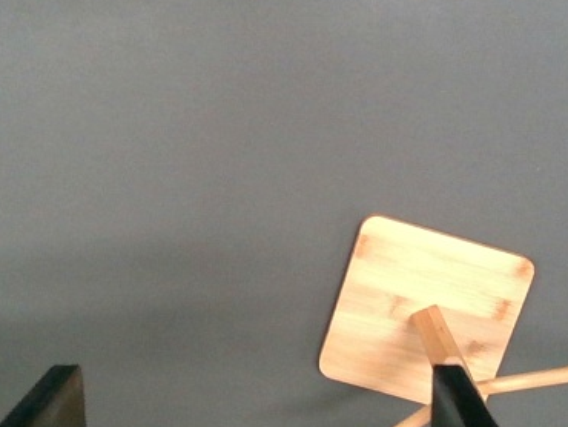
**Question:** Pixel 453,194 is how far from the camera?
A. 117.0 cm
B. 53.2 cm
**Answer:** B. 53.2 cm

**Question:** what is distance of pixel 209,292 to the camera
A. 91.0 cm
B. 56.3 cm
**Answer:** B. 56.3 cm

**Question:** Work out how far pixel 71,358 is from the camera's viewpoint.
A. 33.9 cm
B. 58.4 cm
C. 100.7 cm
D. 173.8 cm
**Answer:** B. 58.4 cm

**Question:** Checking: how far is pixel 453,194 from pixel 224,99?
A. 22.1 cm
B. 15.4 cm
**Answer:** A. 22.1 cm

**Question:** Looking at this photo, what's the depth of pixel 224,99?
A. 52.0 cm
B. 30.4 cm
**Answer:** A. 52.0 cm

**Question:** Give the depth of pixel 260,83 relative to the camera.
A. 23.5 cm
B. 51.6 cm
C. 10.7 cm
D. 4.9 cm
**Answer:** B. 51.6 cm

**Question:** What's the z-distance of pixel 118,335 from the camera?
A. 24.2 cm
B. 57.6 cm
C. 37.3 cm
**Answer:** B. 57.6 cm

**Question:** How far is pixel 280,29 from me, looking through this camera?
A. 50.5 cm
B. 85.6 cm
**Answer:** A. 50.5 cm

